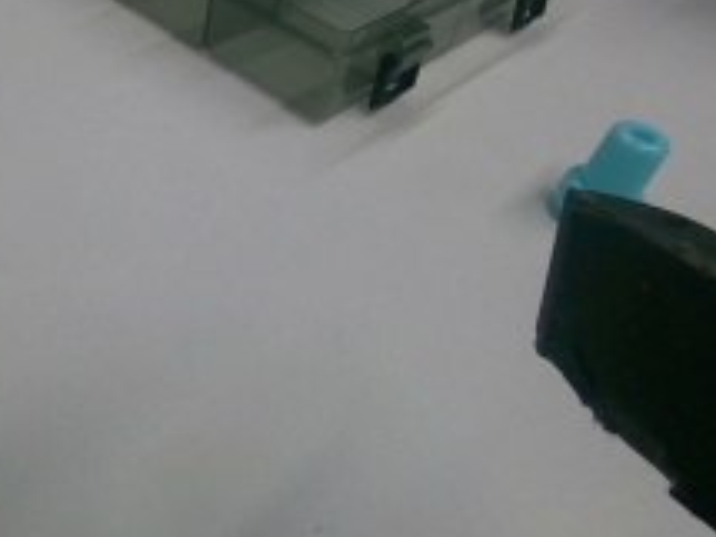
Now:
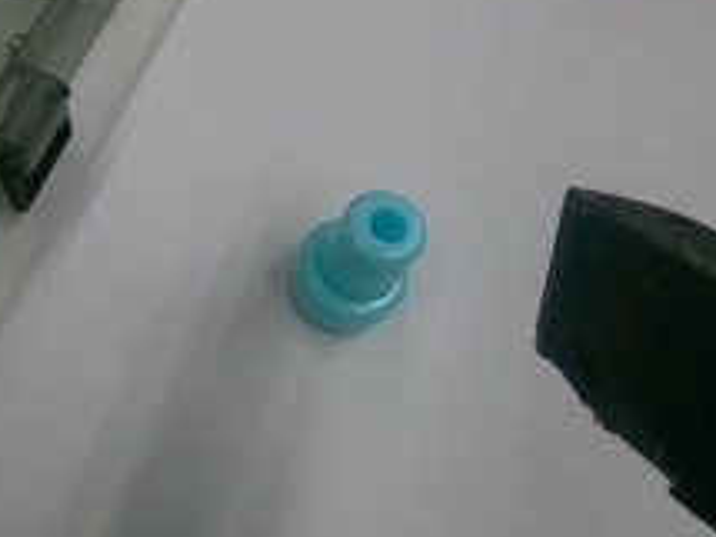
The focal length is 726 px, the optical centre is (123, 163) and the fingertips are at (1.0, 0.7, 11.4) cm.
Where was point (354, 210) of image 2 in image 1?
[616, 129]
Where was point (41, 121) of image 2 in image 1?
[415, 47]
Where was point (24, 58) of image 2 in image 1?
[414, 12]
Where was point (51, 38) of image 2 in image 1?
[432, 11]
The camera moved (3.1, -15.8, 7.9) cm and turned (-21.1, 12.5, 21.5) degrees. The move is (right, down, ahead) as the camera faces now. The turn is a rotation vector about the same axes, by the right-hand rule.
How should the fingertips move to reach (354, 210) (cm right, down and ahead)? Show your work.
In image 1: (616, 129)
Lens distortion: small
With the camera's turn undone = (616, 129) rotated by (21.1, -12.5, -21.5) degrees = (364, -291)
Disparity in y = -291 - 210 = -501 px
Pixels from centre = -291 - 163 = -454 px
Depth = (focal length * move down - pixels from centre * move ahead) / disparity = (726 * (-15.8) - (-454) * 7.9) / (-501) = (-11470.8 - (-3586.6)) / (-501) = -7884.2 / (-501) = 15.7 cm
Right of the camera = (x - centre x) * depth / focal length = (354 - 123) * 15.7 / 726 = 5.0 cm
Down from the camera = (y - centre y) * depth / focal length = (210 - 163) * 15.7 / 726 = 1.0 cm
Offset = (right, down, depth) - fingertips = (5.0, 1.0, 15.7) - (1.0, 0.7, 11.4) = (4.0, 0.3, 4.3) cm
Between the fingers? no
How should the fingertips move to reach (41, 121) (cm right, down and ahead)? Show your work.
In image 1: (415, 47)
Lens distortion: small
With the camera's turn undone = (415, 47) rotated by (21.1, -12.5, -21.5) degrees = (156, -323)
Disparity in y = -323 - 121 = -444 px
Pixels from centre = -323 - 163 = -486 px
Depth = (focal length * move down - pixels from centre * move ahead) / disparity = (726 * (-15.8) - (-486) * 7.9) / (-444) = (-11470.8 - (-3839.4)) / (-444) = -7631.4 / (-444) = 17.2 cm
Right of the camera = (x - centre x) * depth / focal length = (41 - 123) * 17.2 / 726 = -1.9 cm
Down from the camera = (y - centre y) * depth / focal length = (121 - 163) * 17.2 / 726 = -1.0 cm
Offset = (right, down, depth) - fingertips = (-1.9, -1.0, 17.2) - (1.0, 0.7, 11.4) = (-2.9, -1.7, 5.8) cm
Between the fingers? no
